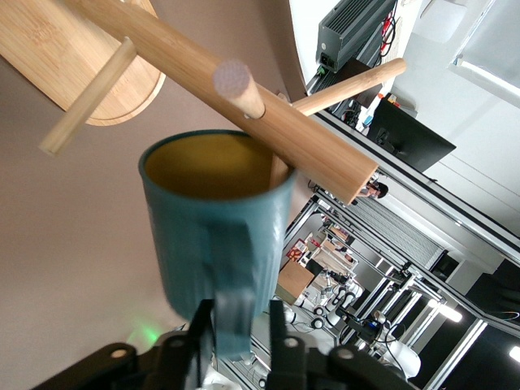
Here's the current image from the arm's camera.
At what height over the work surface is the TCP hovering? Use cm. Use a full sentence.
The fingertips are 28.2 centimeters off the work surface.

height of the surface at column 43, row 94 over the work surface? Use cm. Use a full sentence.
Measured up from the work surface, the surface at column 43, row 94 is at 0.0 centimeters.

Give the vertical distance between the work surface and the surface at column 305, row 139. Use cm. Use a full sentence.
Measured up from the work surface, the surface at column 305, row 139 is at 25.5 centimeters.

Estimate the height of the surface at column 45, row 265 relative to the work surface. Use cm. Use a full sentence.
The surface at column 45, row 265 is 0.0 centimeters above the work surface.

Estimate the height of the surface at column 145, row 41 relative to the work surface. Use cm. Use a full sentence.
Measured up from the work surface, the surface at column 145, row 41 is at 14.5 centimeters.

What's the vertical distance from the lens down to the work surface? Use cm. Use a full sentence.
The lens's height over the work surface is 29.5 centimeters.

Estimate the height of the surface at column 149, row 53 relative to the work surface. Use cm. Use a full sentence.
Measured up from the work surface, the surface at column 149, row 53 is at 15.0 centimeters.

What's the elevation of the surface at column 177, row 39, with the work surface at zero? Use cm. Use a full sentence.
The surface at column 177, row 39 is 16.4 centimeters above the work surface.

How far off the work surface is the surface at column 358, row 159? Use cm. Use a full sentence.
Relative to the work surface, the height of the surface at column 358, row 159 is 28.0 centimeters.

